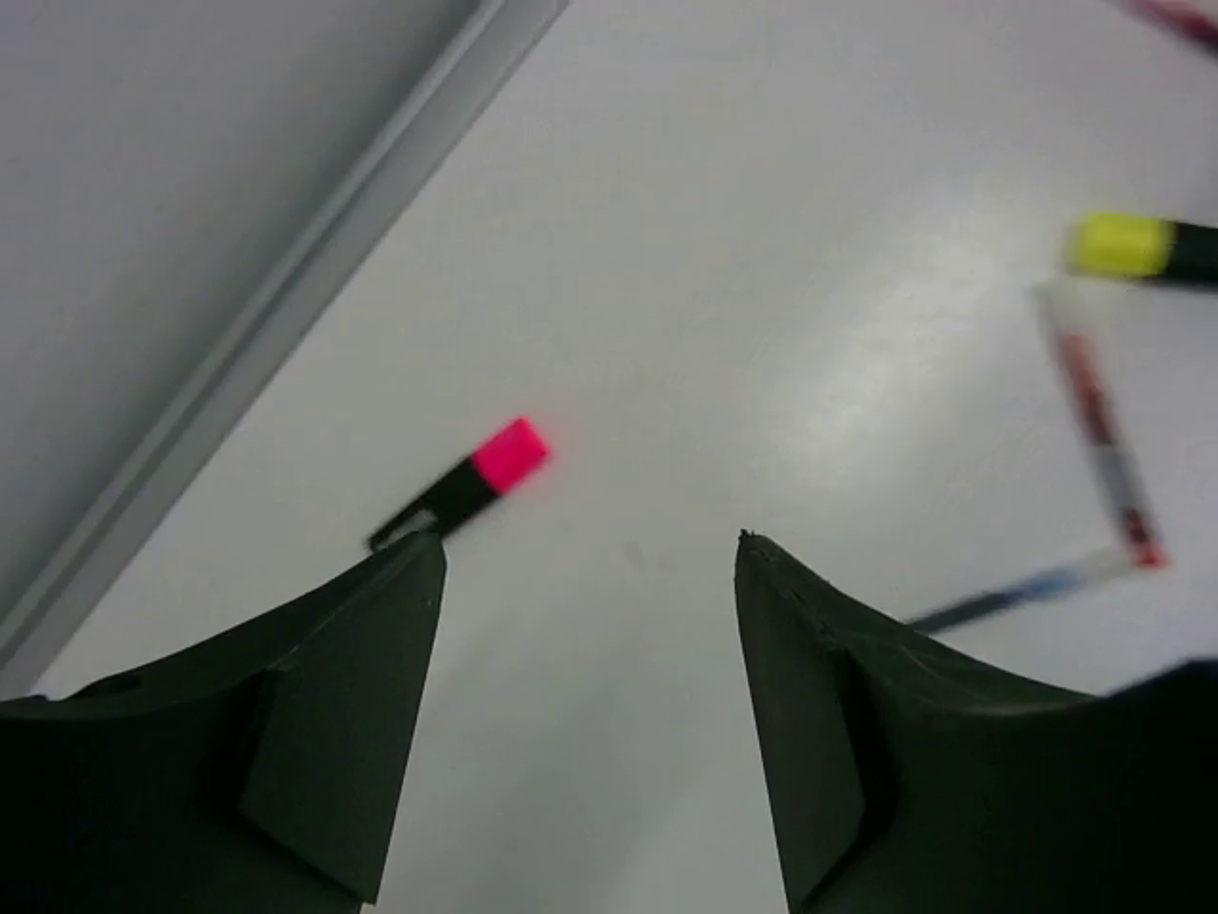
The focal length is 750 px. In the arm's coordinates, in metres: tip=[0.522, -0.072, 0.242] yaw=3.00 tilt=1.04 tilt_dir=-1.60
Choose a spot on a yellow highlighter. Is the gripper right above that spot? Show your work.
Yellow highlighter: pixel (1127, 246)
Where the gripper would land: (689, 564)
Error right in the image ≈ 0.207 m
Error up in the image ≈ 0.142 m
Image right, in the arm's axes = (cos(yaw), sin(yaw)) = (cos(3.00), sin(3.00)) = (-0.990, 0.141)
Image up, in the arm's axes = (-sin(yaw), cos(yaw)) = (-0.141, -0.990)
Move = error right × image right + error up × image up = 0.207 × (-0.990, 0.141) + 0.142 × (-0.141, -0.990) = (-0.225, -0.111) m
New position = tip + move = (0.522, -0.072) + (-0.225, -0.111) = (0.297, -0.183) m
Length of the move = √((-0.225)² + (-0.111)²) = 0.251 m
Lined up (within 0.02 m)? 0.251 ≥ 0.02, so no
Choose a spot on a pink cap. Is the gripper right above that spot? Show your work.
Pink cap: pixel (514, 452)
Where the gripper would land: (689, 564)
Error right in the image ≈ -0.083 m
Error up in the image ≈ 0.055 m
Image right, in the arm's axes = (cos(yaw), sin(yaw)) = (cos(3.00), sin(3.00)) = (-0.990, 0.141)
Image up, in the arm's axes = (-sin(yaw), cos(yaw)) = (-0.141, -0.990)
Move = error right × image right + error up × image up = -0.083 × (-0.990, 0.141) + 0.055 × (-0.141, -0.990) = (0.074, -0.066) m
New position = tip + move = (0.522, -0.072) + (0.074, -0.066) = (0.596, -0.138) m
Length of the move = √(0.074² + (-0.066)²) = 0.099 m
Lined up (within 0.02 m)? 0.099 ≥ 0.02, so no
